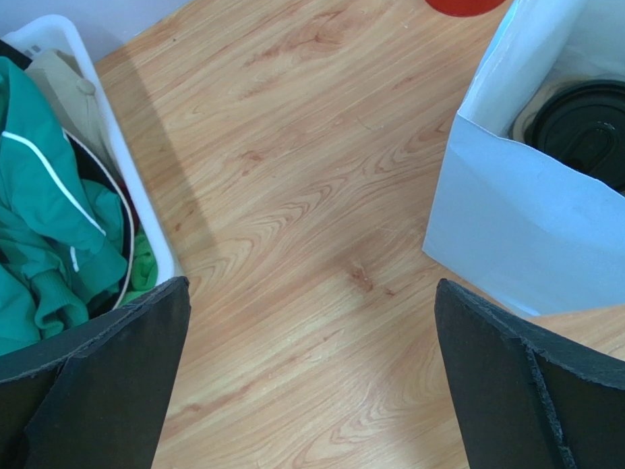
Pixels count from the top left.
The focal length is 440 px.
the green cloth at (0, 231) forward offset from the jaw tips along the tool axis:
14.2 centimeters
fingertip plane to the white bag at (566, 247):
5.1 centimeters
gripper advance to level with the lid:
18.1 centimeters
the green cloth at (0, 231) sideways correction:
25.1 centimeters to the left
the white bag offset left or right of the gripper:
12.3 centimeters to the right
sideways move to the lid:
20.6 centimeters to the right
